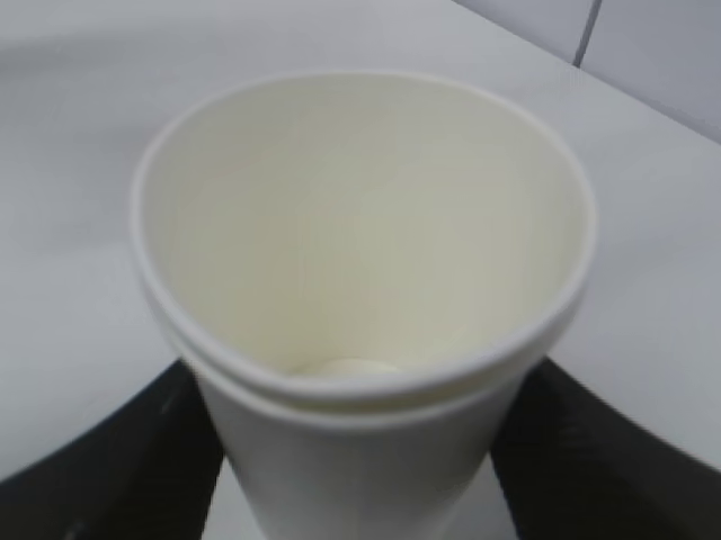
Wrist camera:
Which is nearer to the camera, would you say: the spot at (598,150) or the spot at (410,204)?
spot at (410,204)

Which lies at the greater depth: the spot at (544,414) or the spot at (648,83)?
spot at (648,83)

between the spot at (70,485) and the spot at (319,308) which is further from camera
spot at (319,308)

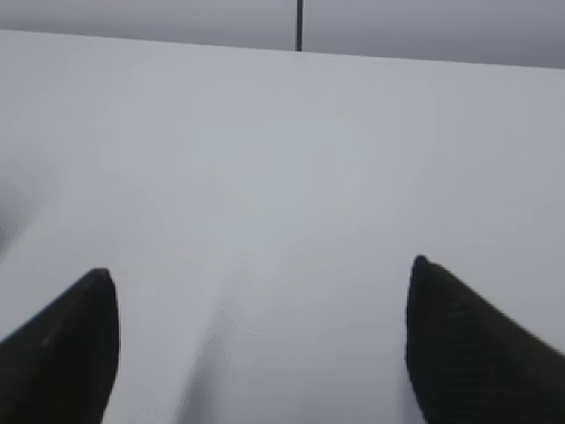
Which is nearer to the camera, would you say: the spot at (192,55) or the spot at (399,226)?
spot at (399,226)

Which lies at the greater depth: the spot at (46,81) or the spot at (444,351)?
spot at (46,81)

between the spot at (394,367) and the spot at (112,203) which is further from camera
spot at (112,203)

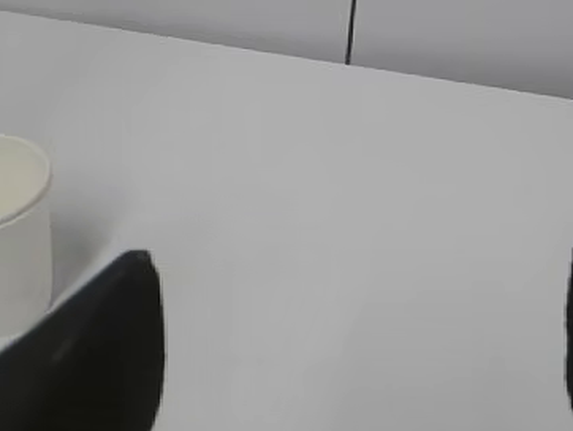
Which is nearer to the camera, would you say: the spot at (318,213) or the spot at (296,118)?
spot at (318,213)

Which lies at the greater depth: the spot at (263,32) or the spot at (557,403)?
spot at (263,32)

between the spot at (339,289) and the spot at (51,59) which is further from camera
spot at (51,59)

